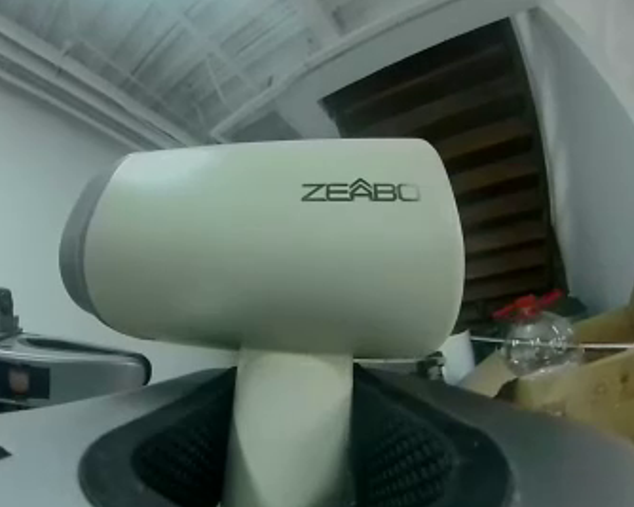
(1) Find the depth of the point at (135, 242).
Solution: Maybe 78 millimeters.
(2) What's the length of the vector from the cream hair dryer at (264, 255) to the point at (245, 232)?
Solution: That's roughly 8 millimeters.
(3) Checking: how far is the cream hair dryer at (264, 255) from my camera right now?
Solution: It's about 75 millimeters away.
(4) Compute the norm of the vector from the point at (268, 226) to the point at (215, 21).
Solution: My estimate is 1939 millimeters.
(5) Determine whether the point at (245, 232) or the point at (433, 78) is closer to the camera.
Solution: Closer: the point at (245, 232)
(6) ok so the point at (215, 21) and the point at (342, 340), which one is further away from the camera in this shot
Solution: The point at (215, 21) is more distant.
(7) How far does the point at (399, 287) lie from the point of view of this shot?
Solution: It's roughly 75 millimeters from the lens.
(8) What distance separates the point at (268, 226) from the camera?
Solution: It's about 75 millimeters away.
